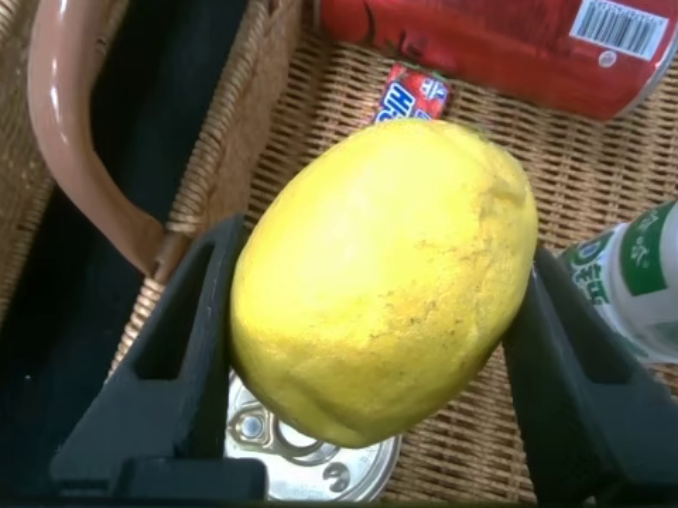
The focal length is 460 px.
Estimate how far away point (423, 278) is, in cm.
8.6
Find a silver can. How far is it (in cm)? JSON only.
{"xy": [321, 472], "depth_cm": 15.9}
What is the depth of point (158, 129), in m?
0.227
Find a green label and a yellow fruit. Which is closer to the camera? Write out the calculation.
Green label: pixel (640, 253), depth ≈ 13.5 cm
Yellow fruit: pixel (386, 260), depth ≈ 8.6 cm
Depths: 8.6 < 13.5
Closer to the camera: yellow fruit
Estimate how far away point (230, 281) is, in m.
0.110
